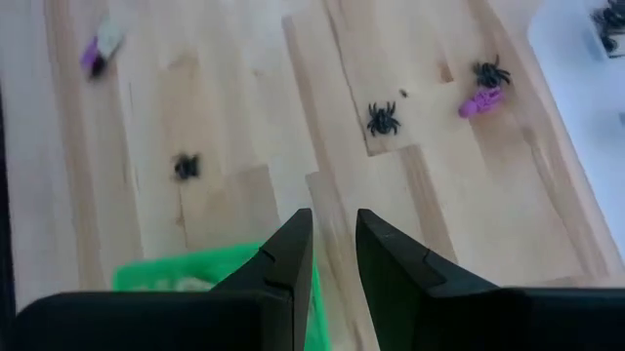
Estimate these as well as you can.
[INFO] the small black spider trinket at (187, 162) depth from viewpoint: 29.4 centimetres
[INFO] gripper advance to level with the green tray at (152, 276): 11.0 centimetres
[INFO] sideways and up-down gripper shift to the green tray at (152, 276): left: 13.5 centimetres, then down: 11.0 centimetres
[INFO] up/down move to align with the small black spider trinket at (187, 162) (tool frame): down: 3.8 centimetres
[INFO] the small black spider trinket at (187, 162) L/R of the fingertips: left
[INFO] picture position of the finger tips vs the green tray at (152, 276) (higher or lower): higher
